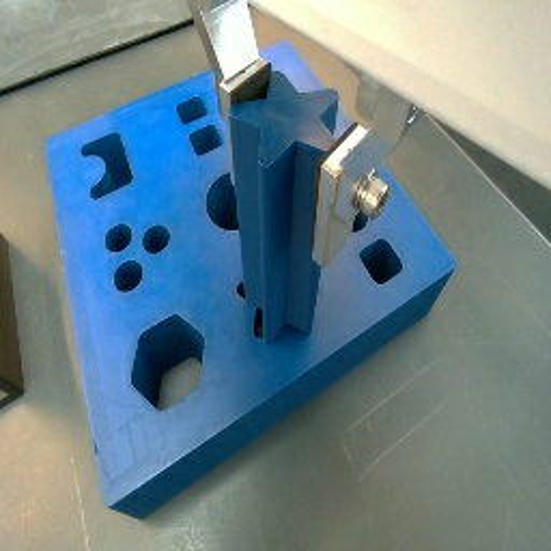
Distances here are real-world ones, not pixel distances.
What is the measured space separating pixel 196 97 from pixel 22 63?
0.792 ft

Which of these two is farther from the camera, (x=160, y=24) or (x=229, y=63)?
(x=160, y=24)

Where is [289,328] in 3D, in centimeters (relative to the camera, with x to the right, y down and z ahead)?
(1.2, 2.4, 19.9)

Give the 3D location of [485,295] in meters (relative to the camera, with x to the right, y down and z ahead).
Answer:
(0.171, 0.012, 0.263)

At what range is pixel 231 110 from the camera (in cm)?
12.3

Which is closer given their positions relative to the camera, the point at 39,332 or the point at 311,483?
the point at 311,483

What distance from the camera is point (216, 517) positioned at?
20.2 cm

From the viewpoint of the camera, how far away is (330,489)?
20.8cm

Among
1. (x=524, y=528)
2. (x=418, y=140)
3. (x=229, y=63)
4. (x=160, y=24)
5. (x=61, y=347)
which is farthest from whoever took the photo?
(x=160, y=24)

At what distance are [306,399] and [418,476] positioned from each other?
78 mm

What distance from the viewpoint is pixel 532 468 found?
21.2 centimetres

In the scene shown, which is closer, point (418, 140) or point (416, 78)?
point (416, 78)

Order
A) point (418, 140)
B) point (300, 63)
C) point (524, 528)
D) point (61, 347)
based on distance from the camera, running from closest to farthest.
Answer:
point (524, 528), point (61, 347), point (300, 63), point (418, 140)

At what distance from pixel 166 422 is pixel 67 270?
0.11 m

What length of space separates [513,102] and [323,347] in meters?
0.14

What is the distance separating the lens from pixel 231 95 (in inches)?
4.80

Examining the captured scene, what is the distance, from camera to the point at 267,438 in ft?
0.73

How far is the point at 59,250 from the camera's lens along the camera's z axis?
28.6 centimetres

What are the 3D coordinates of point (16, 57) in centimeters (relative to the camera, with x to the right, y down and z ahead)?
(-28.4, -18.4, 37.4)

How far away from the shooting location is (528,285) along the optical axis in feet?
0.88

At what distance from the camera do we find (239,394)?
0.18 metres

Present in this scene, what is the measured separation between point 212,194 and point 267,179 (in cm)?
14.7

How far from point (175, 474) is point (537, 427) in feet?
0.77
